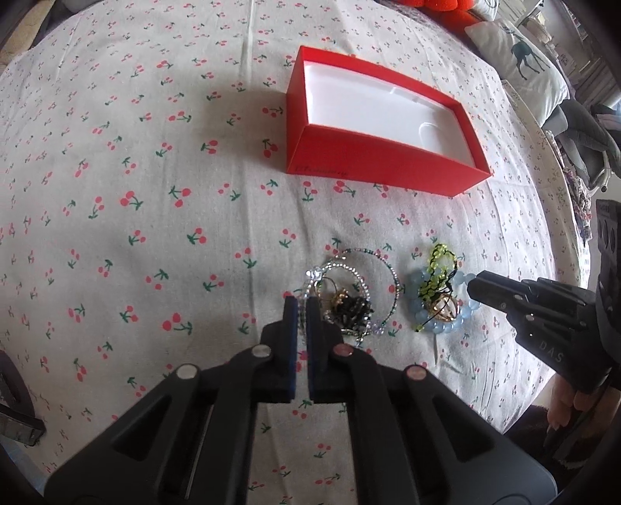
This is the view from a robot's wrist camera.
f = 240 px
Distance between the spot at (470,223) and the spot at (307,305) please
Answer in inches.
8.2 inches

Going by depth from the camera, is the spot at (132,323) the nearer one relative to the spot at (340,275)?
yes

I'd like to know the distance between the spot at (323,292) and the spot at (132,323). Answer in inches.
5.0 inches

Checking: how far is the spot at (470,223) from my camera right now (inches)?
8.1 inches

